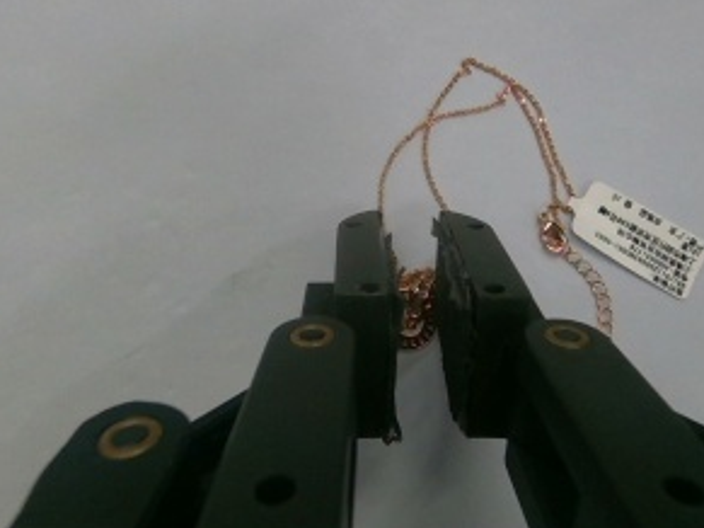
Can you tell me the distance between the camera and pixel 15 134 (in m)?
0.121

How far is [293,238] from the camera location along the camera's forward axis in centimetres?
11.4

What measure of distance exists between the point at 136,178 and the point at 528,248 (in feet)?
0.288

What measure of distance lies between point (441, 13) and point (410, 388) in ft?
0.307

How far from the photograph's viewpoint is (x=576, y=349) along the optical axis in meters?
0.069

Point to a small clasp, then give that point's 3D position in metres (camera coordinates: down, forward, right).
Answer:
[552,231], at (-0.007, 0.115, 0.045)

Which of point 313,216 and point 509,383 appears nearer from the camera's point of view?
point 509,383

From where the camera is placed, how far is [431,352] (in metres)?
0.098

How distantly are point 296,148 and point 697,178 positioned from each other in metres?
0.095

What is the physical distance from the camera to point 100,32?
0.424 feet

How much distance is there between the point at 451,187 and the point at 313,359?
0.209 feet

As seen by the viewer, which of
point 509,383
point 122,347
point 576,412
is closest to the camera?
point 576,412

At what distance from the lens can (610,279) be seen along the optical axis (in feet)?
0.369

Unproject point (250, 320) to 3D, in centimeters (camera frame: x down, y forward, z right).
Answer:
(1.2, 10.9, -2.1)

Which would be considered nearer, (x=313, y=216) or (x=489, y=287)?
(x=489, y=287)

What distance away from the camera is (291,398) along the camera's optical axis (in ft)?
0.205

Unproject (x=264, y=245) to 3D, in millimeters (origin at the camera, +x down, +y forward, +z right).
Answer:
(-4, 114, -18)

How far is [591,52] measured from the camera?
0.130 metres
